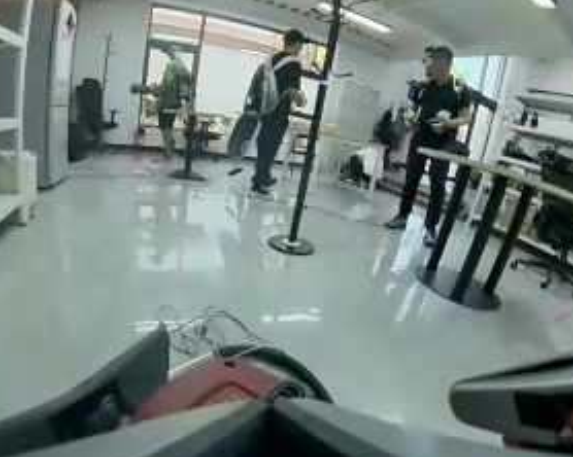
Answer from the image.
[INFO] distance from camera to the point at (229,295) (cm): 119.7
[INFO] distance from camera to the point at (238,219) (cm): 216.1
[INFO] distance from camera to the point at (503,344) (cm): 119.6
